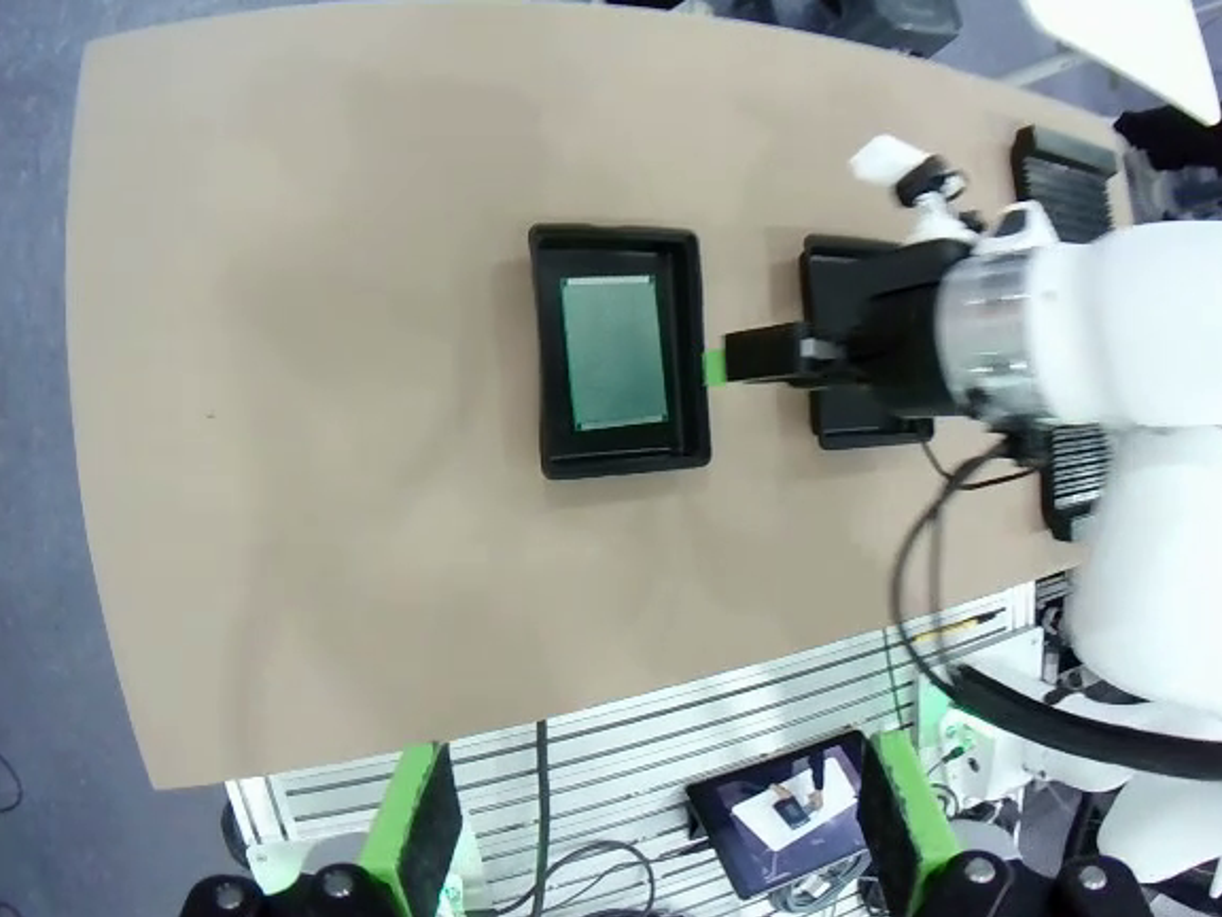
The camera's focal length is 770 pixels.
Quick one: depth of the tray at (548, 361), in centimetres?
57.8

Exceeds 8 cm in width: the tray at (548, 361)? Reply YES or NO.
YES

